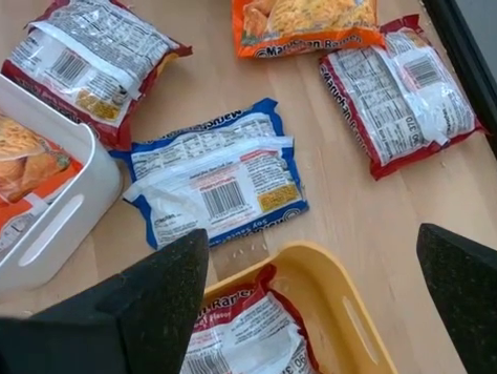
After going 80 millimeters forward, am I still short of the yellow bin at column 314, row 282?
yes

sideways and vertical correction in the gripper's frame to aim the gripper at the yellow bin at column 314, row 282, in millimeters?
18 millimeters right and 111 millimeters down

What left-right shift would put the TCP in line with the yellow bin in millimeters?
18 millimeters right

